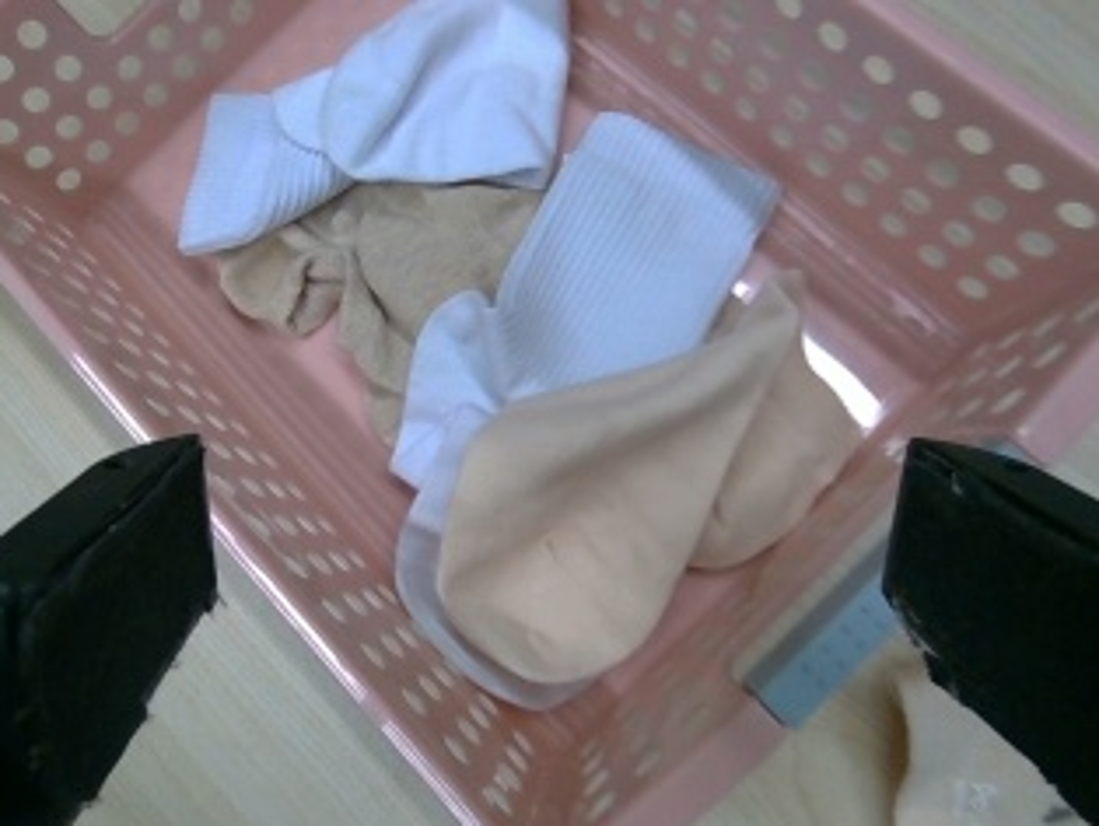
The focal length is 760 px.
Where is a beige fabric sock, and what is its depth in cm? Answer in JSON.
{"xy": [600, 463], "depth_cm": 21.8}
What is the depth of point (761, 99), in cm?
24.0
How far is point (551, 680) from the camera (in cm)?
21.9
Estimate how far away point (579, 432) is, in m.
0.213
